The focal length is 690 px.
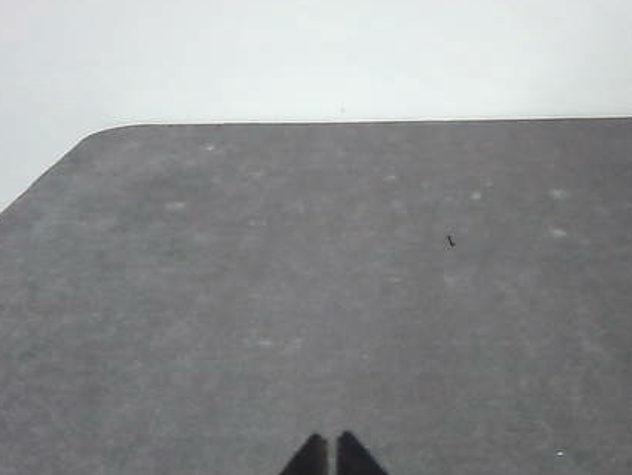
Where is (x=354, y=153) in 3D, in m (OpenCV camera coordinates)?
(0.035, -0.076, 0.644)

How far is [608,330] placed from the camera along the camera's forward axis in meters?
0.375

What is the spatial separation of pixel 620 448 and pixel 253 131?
0.507m

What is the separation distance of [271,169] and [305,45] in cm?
15.0

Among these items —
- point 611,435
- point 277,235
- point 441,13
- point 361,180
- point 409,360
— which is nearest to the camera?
point 611,435

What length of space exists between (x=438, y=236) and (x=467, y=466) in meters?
0.223

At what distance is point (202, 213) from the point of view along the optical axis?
0.535m

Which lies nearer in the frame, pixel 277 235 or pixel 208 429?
pixel 208 429

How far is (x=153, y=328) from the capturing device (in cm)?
39.2

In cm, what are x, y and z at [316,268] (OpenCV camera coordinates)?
(0.0, 2.0, 45.0)

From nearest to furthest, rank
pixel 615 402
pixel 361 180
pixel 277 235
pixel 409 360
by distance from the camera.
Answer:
pixel 615 402 < pixel 409 360 < pixel 277 235 < pixel 361 180

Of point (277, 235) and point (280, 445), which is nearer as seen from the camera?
point (280, 445)

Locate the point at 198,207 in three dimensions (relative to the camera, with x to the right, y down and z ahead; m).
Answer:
(-0.091, -0.023, 0.545)

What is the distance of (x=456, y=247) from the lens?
47.0 centimetres

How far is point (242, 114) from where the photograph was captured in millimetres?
724

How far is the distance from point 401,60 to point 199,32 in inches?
7.78

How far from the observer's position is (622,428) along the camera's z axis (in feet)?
0.998

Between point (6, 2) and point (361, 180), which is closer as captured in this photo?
point (361, 180)

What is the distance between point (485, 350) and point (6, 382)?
0.246 metres

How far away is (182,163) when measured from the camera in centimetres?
63.9

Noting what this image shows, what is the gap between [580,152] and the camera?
0.628 metres

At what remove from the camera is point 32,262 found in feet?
1.543

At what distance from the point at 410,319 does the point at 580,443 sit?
12.1 centimetres
